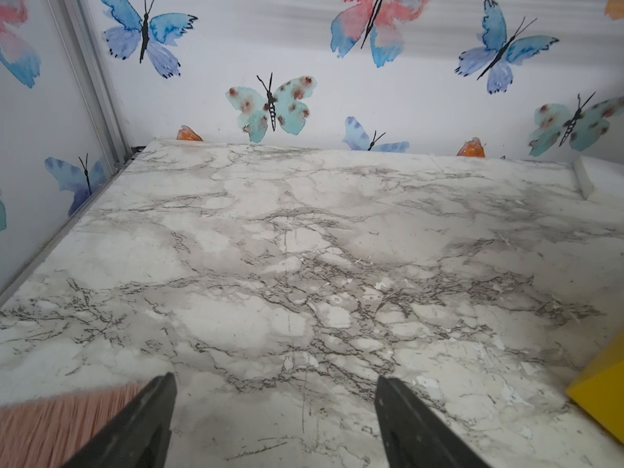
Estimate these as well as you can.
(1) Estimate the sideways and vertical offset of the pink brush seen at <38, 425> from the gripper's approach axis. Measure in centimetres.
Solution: 14.7 left, 8.3 down
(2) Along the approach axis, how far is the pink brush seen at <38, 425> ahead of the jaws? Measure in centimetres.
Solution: 3.4
